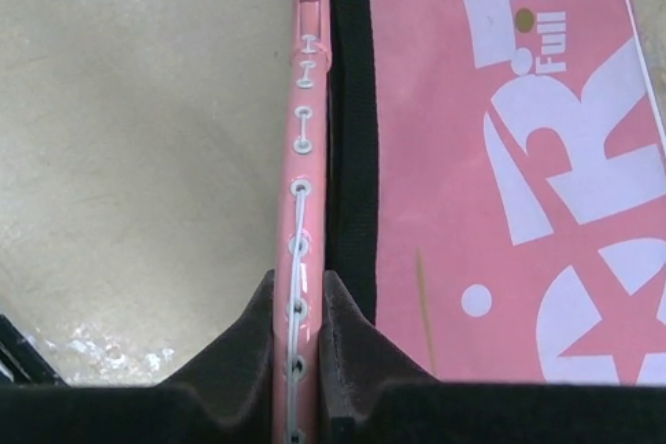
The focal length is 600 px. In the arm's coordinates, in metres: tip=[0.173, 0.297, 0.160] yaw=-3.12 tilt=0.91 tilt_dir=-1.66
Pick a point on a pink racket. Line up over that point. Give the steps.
Pink racket: pixel (303, 129)
Spot straight below the gripper: (263, 252)
Error right in the picture ~ -0.003 m
Error up in the picture ~ 0.034 m
Picture right, in the arm's axes = (cos(yaw), sin(yaw)) = (cos(-3.12), sin(-3.12)) = (-1.000, -0.022)
Picture up, in the arm's axes = (-sin(yaw), cos(yaw)) = (0.022, -1.000)
Move = error right * picture right + error up * picture up = -0.003 * (-1.000, -0.022) + 0.034 * (0.022, -1.000) = (0.004, -0.034) m
Goal = tip + move = (0.173, 0.297) + (0.004, -0.034) = (0.177, 0.263) m
Distance to move = sqrt(0.004**2 + (-0.034)**2) = 0.034 m
Already lined up (within 0.02 m)? 0.034 >= 0.02, so no
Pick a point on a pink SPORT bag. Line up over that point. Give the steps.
Pink SPORT bag: pixel (539, 156)
Spot straight below the gripper: (263, 252)
Error right in the picture ~ 0.135 m
Error up in the picture ~ 0.048 m
Picture right, in the arm's axes = (cos(yaw), sin(yaw)) = (cos(-3.12), sin(-3.12)) = (-1.000, -0.022)
Picture up, in the arm's axes = (-sin(yaw), cos(yaw)) = (0.022, -1.000)
Move = error right * picture right + error up * picture up = 0.135 * (-1.000, -0.022) + 0.048 * (0.022, -1.000) = (-0.134, -0.051) m
Goal = tip + move = (0.173, 0.297) + (-0.134, -0.051) = (0.039, 0.246) m
Distance to move = sqrt((-0.134)**2 + (-0.051)**2) = 0.143 m
Already lined up (within 0.02 m)? 0.143 >= 0.02, so no
